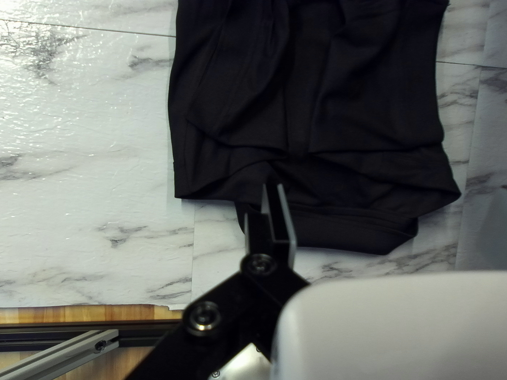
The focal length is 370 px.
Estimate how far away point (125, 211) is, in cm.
37.4
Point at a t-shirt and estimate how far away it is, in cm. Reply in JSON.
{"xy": [317, 127], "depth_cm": 36.8}
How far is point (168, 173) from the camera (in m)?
0.375
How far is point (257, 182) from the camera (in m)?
0.351
